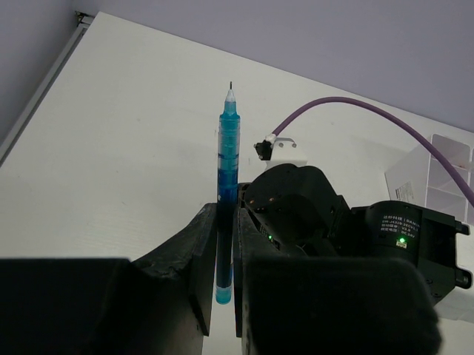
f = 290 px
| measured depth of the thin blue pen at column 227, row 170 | 12.3 centimetres. |
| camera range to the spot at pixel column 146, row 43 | 62.7 centimetres. |
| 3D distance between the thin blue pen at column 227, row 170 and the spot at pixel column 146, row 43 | 61.3 centimetres. |
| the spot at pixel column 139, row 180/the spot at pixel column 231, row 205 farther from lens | The spot at pixel column 139, row 180. |
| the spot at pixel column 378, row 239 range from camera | 23.0 centimetres. |
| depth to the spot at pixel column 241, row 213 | 12.9 centimetres. |
